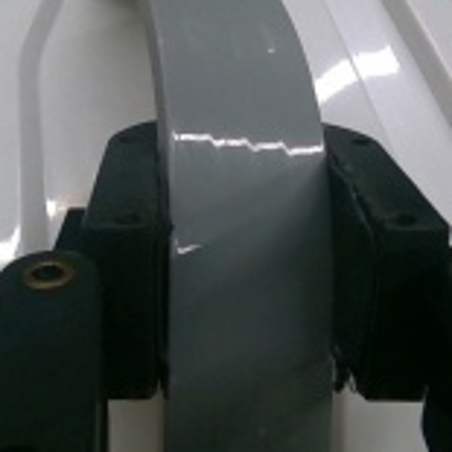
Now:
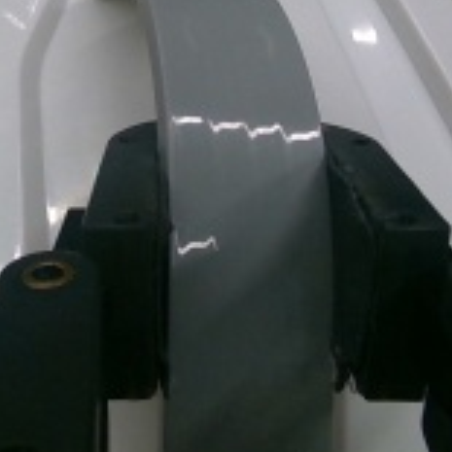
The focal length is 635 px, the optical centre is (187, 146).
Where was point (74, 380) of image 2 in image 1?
on the gripper
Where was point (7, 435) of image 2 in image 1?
on the gripper
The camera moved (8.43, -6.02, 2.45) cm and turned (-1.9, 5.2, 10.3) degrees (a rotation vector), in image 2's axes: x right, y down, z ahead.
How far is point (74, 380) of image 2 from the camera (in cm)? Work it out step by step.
Match in image 1: it moves with the camera, so can't triangulate
Estimated depth ≈ 5.5 cm
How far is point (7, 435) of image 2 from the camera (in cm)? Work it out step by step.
Match in image 1: it moves with the camera, so can't triangulate
Estimated depth ≈ 4.9 cm
